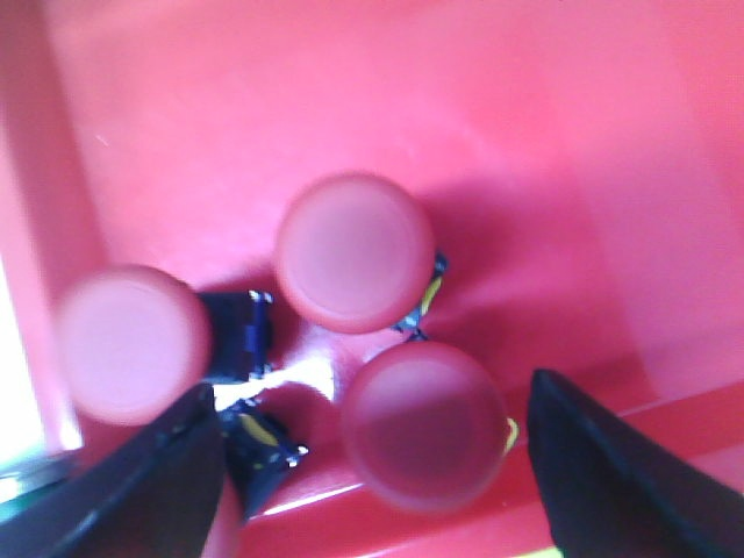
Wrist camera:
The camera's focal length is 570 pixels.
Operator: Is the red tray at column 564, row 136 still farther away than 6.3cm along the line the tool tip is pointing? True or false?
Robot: True.
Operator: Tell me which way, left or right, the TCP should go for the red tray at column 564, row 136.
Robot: Right.
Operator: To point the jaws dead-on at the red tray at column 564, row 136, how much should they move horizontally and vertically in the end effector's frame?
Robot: Right: 6.8cm, then up: 4.1cm.
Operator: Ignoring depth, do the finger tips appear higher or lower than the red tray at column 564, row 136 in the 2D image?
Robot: Lower.
